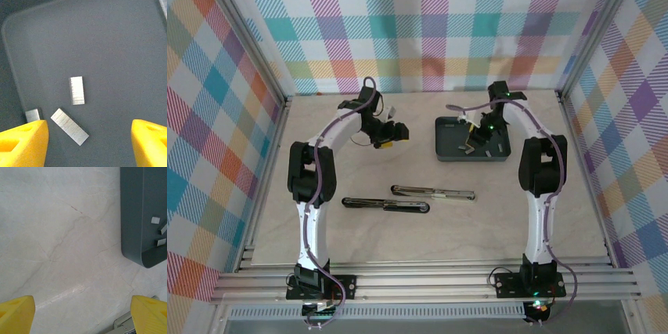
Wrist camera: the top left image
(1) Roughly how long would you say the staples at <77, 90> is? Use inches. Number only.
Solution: 1.0
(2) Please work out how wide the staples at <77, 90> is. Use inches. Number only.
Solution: 0.4
